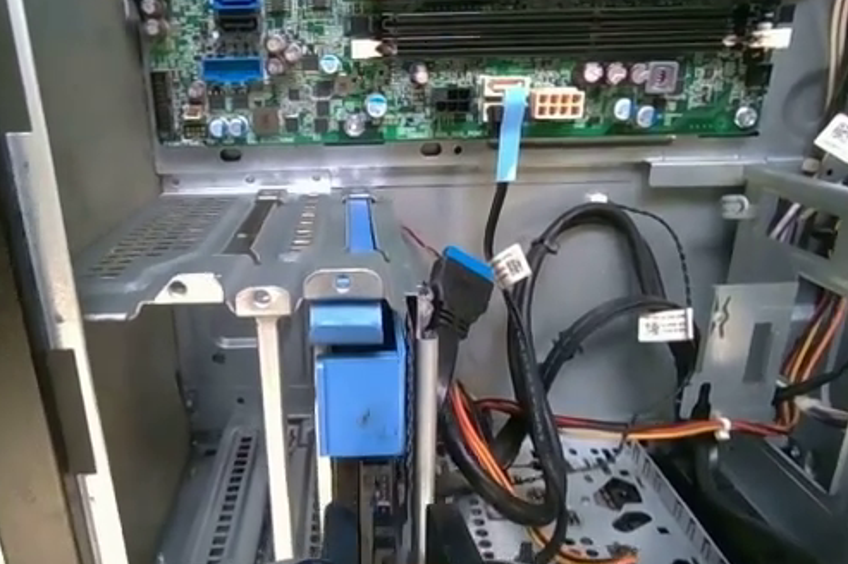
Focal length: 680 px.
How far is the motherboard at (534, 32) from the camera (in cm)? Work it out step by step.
True span ≈ 24.2 cm
Endpoints: (140, 32), (786, 32)
Span in pixels = 786 − 140 = 646 px
Depth = focal length × true span / span in pixels = 680 × 24.2 / 646 = 25.5 cm
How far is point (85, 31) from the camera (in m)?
0.203
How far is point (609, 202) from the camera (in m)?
0.301
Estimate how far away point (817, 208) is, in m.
0.248
